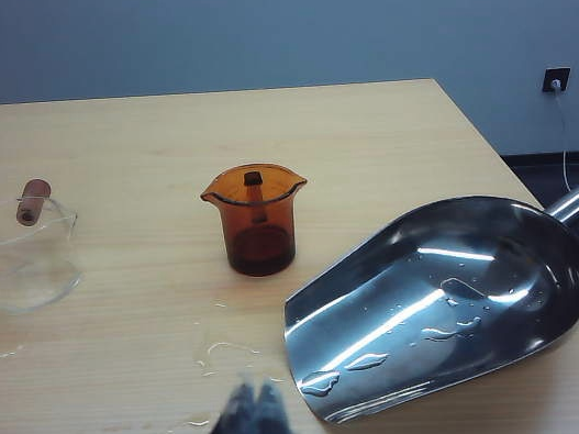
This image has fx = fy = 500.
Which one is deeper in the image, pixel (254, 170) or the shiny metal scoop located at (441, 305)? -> Pixel (254, 170)
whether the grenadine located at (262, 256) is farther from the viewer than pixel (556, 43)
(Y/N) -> N
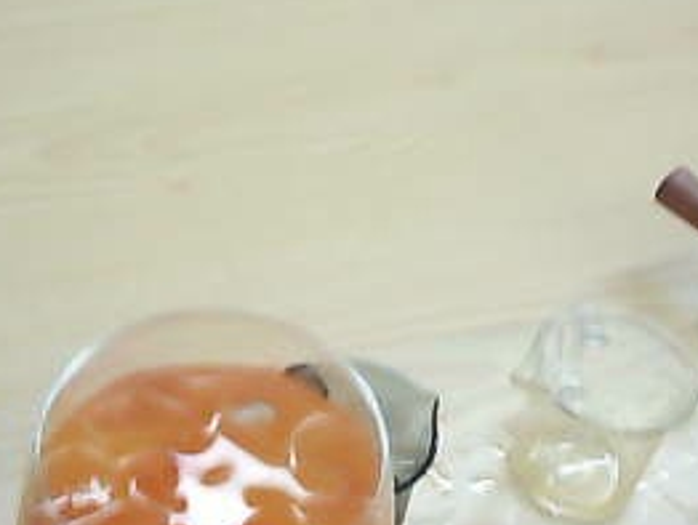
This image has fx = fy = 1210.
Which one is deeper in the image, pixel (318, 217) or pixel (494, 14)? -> Pixel (494, 14)
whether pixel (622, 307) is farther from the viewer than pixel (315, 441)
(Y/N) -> Y
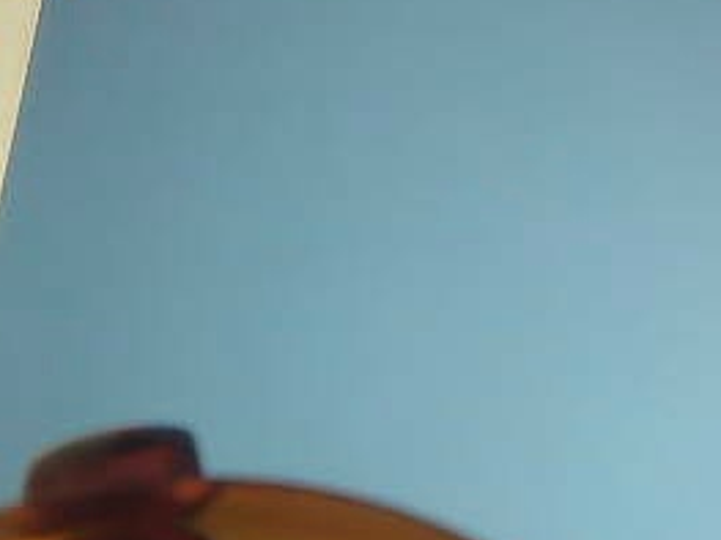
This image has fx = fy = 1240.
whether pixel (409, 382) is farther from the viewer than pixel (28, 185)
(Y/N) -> N
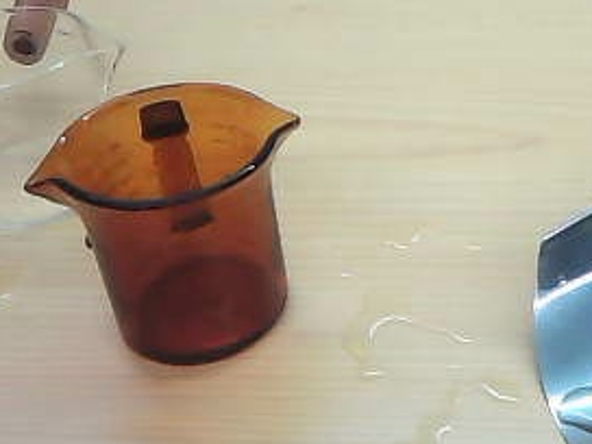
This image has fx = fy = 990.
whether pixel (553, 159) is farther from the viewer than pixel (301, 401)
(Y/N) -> Y
